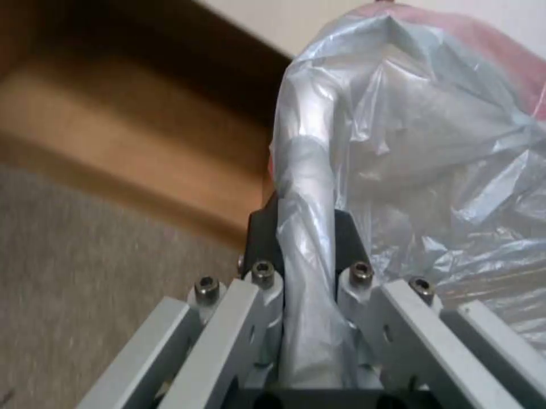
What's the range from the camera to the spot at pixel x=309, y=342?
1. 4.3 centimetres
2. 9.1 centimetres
2
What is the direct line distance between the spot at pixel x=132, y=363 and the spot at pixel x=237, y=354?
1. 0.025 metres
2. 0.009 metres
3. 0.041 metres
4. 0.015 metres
1
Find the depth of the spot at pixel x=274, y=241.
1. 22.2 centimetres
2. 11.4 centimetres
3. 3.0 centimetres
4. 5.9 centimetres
2
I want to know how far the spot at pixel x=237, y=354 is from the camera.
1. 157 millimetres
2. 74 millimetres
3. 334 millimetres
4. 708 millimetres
2
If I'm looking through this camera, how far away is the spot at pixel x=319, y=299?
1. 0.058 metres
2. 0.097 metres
2
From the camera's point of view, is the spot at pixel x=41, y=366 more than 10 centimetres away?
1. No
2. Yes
2
